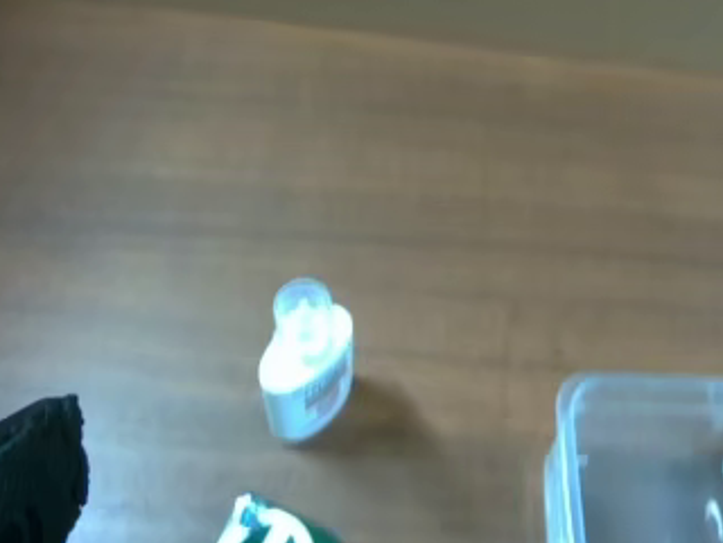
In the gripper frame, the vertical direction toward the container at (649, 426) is down.
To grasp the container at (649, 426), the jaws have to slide right.
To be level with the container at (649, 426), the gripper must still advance 29.5 cm.
